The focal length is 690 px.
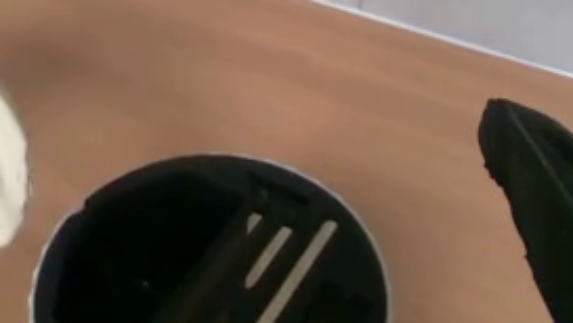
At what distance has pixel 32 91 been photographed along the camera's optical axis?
686mm

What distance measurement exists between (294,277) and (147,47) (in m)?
0.522

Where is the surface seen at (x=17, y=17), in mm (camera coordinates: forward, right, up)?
(787, -325, 175)

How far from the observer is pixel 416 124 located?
68.1 centimetres

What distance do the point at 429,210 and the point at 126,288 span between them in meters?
0.363

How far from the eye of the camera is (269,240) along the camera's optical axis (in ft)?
0.997

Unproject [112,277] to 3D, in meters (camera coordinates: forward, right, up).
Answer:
(0.288, -0.075, -0.050)

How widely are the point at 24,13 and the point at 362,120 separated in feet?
1.408

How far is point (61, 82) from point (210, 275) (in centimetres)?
48.2

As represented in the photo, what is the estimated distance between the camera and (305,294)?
0.285 m

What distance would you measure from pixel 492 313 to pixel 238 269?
30.3cm

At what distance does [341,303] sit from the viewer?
0.283 metres

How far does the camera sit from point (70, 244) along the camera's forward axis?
28.3cm

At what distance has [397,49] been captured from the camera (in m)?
0.772

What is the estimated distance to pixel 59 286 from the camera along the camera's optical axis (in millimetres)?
272

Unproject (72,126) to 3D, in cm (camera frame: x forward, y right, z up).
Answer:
(65.1, -21.1, 3.4)

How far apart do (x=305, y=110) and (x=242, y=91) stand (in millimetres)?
69

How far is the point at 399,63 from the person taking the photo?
753 mm
